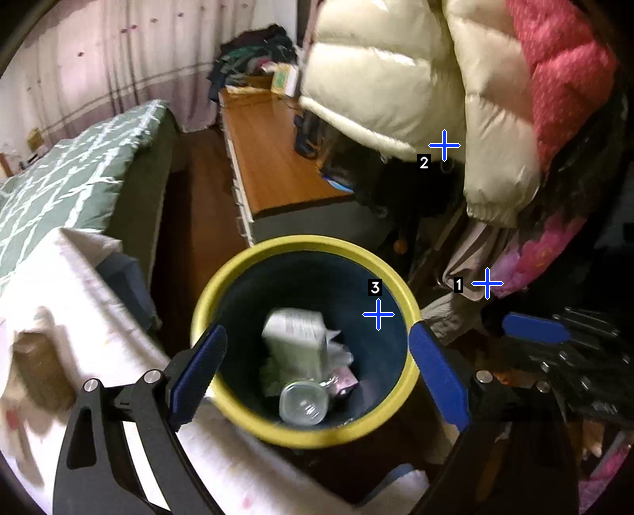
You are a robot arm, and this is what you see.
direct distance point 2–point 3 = 23 centimeters
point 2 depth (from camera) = 24 centimeters
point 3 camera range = 30 centimeters
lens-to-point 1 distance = 24 centimeters
